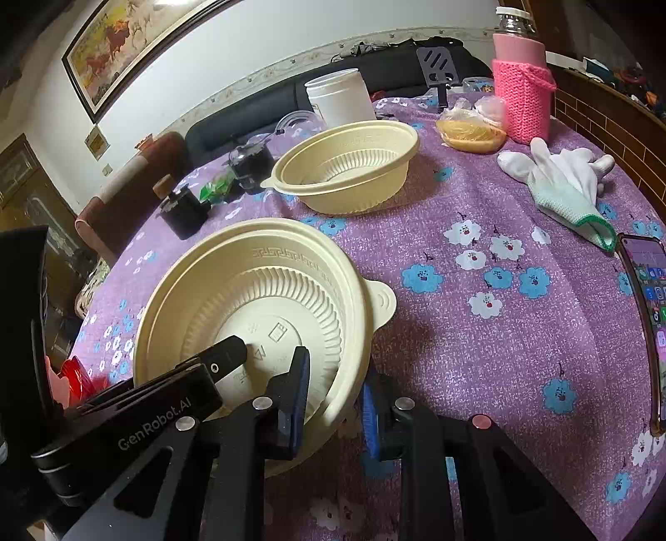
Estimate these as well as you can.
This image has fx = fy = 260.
depth reading for the spot at pixel (470, 380) (inches) ... 4.4
farther from viewpoint the spot at pixel (476, 453) vs the spot at pixel (195, 162) ... spot at pixel (195, 162)
the spot at pixel (231, 88) z-depth (inches) ... 46.4
